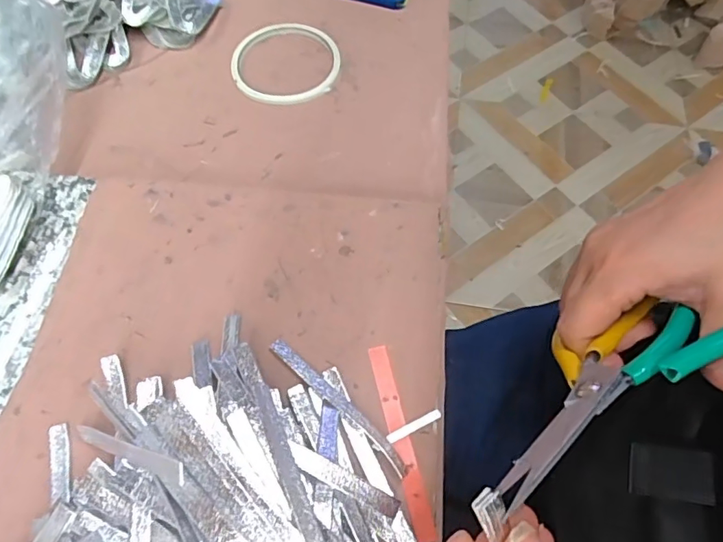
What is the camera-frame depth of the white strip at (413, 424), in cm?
26.6
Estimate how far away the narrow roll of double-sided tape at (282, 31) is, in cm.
42.1
